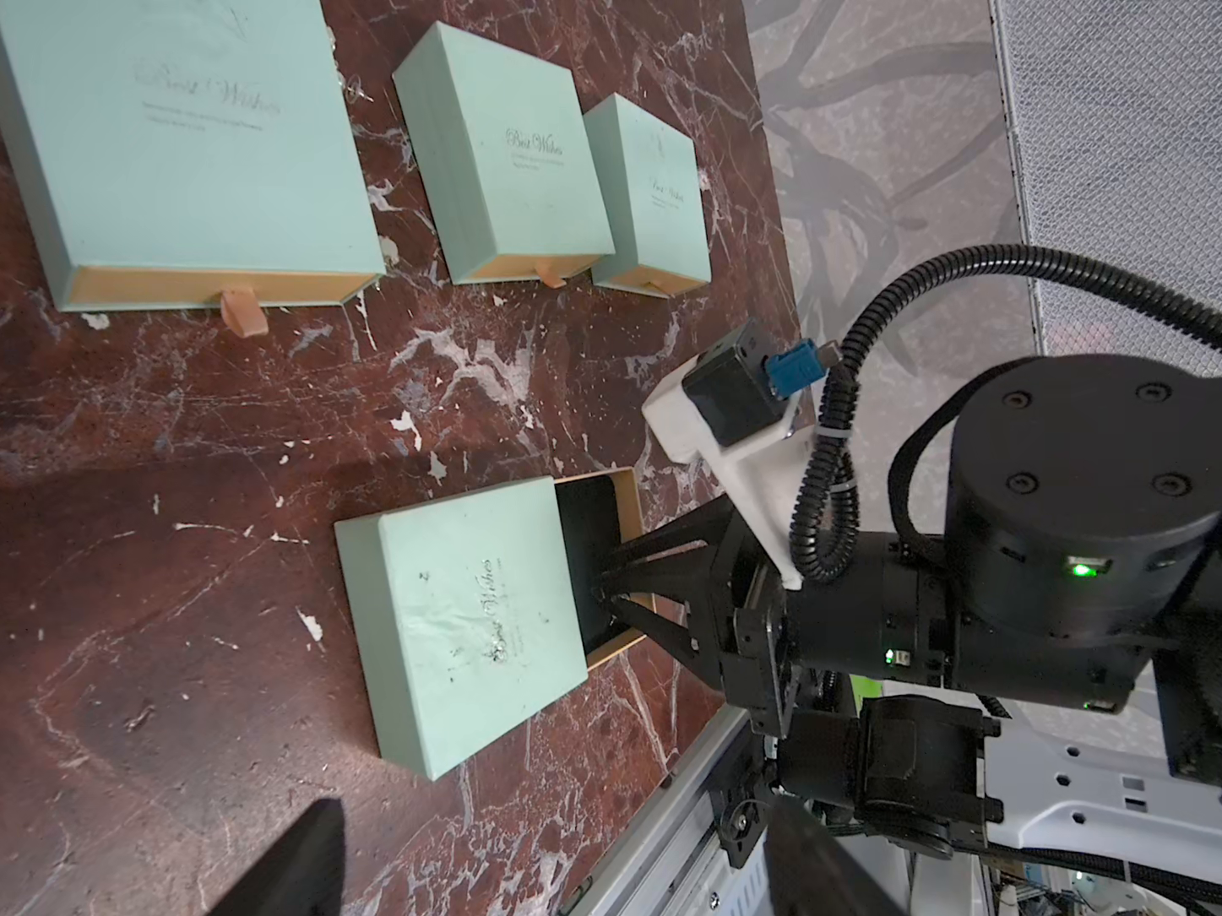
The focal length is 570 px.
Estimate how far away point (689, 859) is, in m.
0.381
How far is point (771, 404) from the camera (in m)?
0.202
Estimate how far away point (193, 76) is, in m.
0.165
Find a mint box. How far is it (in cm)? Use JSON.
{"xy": [464, 617], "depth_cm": 21.8}
